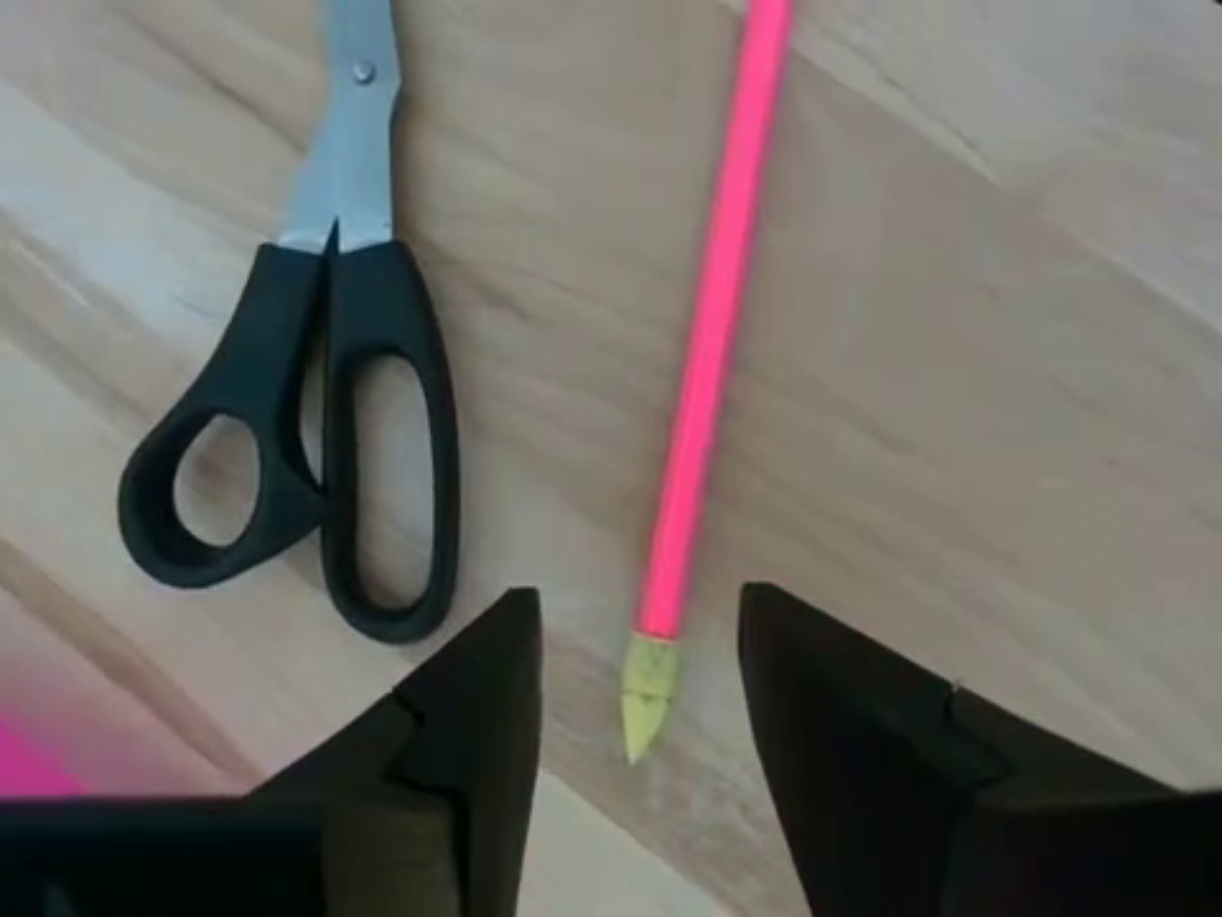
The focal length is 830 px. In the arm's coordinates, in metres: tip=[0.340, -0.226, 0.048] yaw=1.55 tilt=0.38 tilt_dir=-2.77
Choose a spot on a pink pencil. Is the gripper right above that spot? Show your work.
Pink pencil: at (706, 332)
Going straight down, the gripper lands at: (651, 569)
Gap right in the picture: about 0.010 m
Gap up in the picture: about 0.043 m
Picture right, in the arm's axes = (cos(yaw), sin(yaw)) = (cos(1.55), sin(1.55)) = (0.021, 1.000)
Picture up, in the arm's axes = (-sin(yaw), cos(yaw)) = (-1.000, 0.021)
Move = gap right * picture right + gap up * picture up = 0.010 * (0.021, 1.000) + 0.043 * (-1.000, 0.021) = (-0.043, 0.011) m
New position = tip + move = (0.340, -0.226) + (-0.043, 0.011) = (0.297, -0.215) m
Distance to move = sqrt((-0.043)^2 + 0.011^2) = 0.044 m
Lined up (within 0.02 m)? 0.044 >= 0.02, so no
